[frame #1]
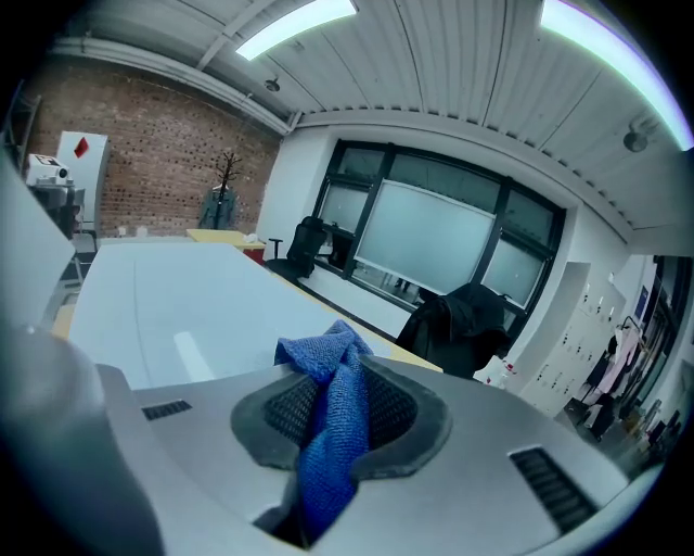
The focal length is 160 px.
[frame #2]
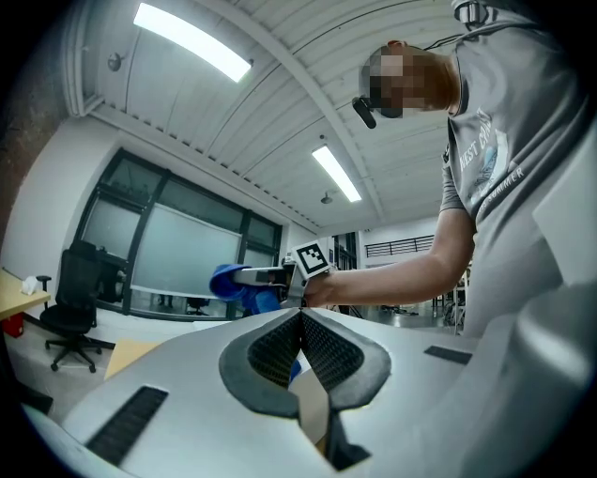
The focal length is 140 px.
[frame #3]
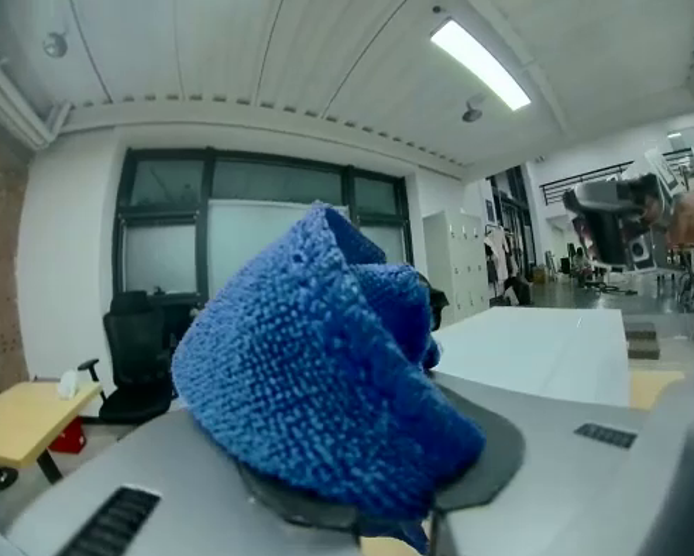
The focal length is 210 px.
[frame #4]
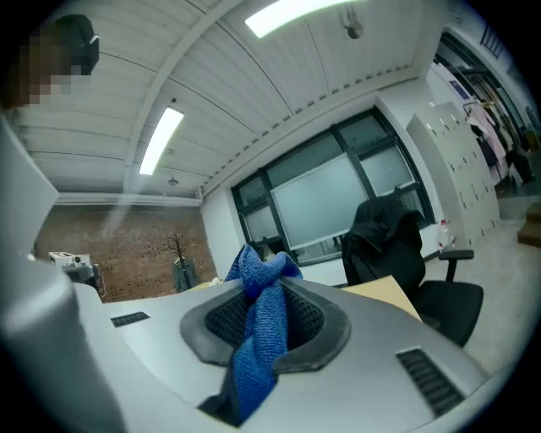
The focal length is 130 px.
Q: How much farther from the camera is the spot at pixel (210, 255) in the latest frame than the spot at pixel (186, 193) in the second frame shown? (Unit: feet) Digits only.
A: 3.6
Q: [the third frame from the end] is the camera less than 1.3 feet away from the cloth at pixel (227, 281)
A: yep
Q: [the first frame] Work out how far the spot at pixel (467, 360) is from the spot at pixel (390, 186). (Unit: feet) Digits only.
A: 7.7
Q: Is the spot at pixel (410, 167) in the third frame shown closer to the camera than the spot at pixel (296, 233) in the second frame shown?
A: yep
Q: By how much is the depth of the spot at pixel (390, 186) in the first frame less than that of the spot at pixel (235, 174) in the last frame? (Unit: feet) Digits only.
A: 1.7
